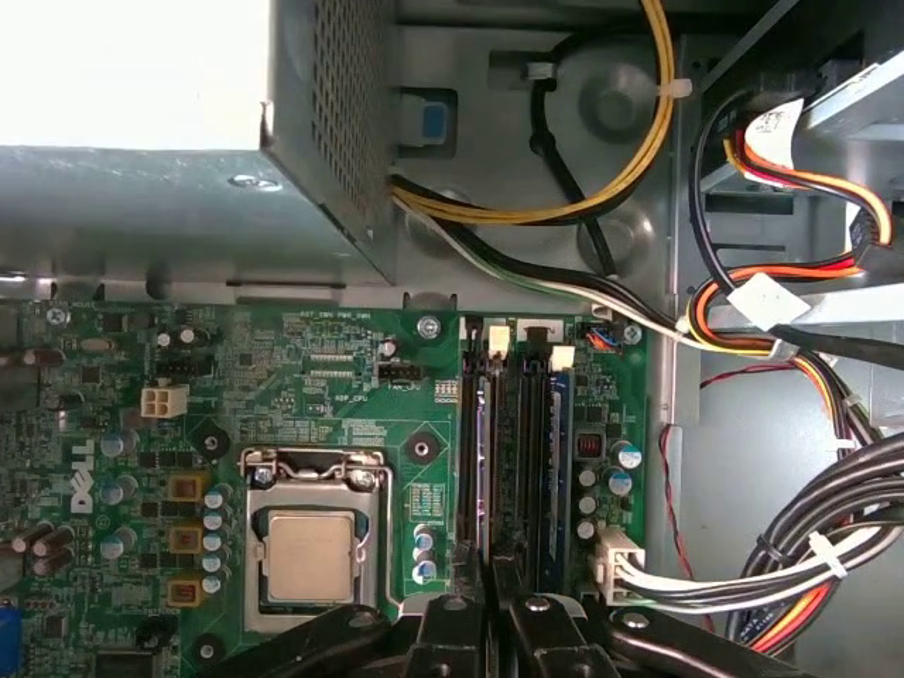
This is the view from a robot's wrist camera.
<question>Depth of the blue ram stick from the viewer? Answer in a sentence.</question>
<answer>The camera is separated from the blue ram stick by 7.3in.</answer>
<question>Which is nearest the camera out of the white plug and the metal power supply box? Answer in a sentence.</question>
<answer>Of the white plug and the metal power supply box, the one in front from the camera's view is the metal power supply box.</answer>
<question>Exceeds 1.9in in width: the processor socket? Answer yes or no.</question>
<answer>no</answer>
